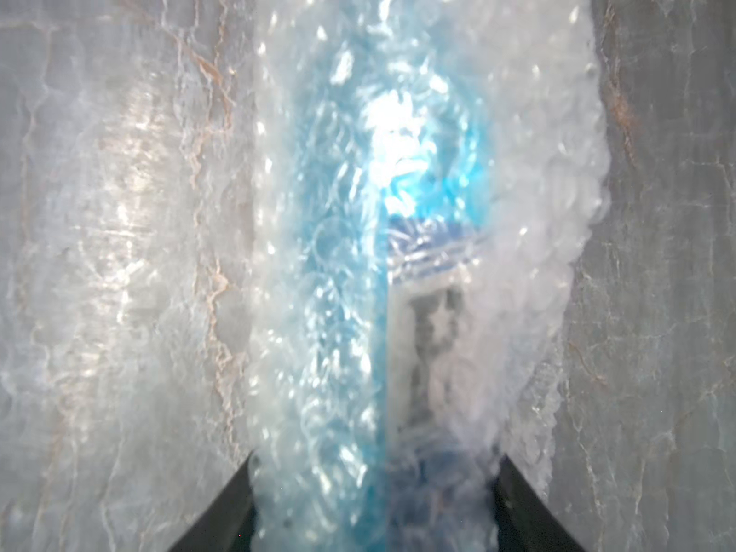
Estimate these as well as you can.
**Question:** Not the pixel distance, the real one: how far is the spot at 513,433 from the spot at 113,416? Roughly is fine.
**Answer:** 15cm

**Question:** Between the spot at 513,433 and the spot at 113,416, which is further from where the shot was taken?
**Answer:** The spot at 513,433

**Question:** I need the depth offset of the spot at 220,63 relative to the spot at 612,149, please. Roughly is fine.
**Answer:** -4cm

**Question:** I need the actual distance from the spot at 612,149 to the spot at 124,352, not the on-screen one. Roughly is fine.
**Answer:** 22cm

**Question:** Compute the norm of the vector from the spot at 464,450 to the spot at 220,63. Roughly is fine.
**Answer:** 13cm

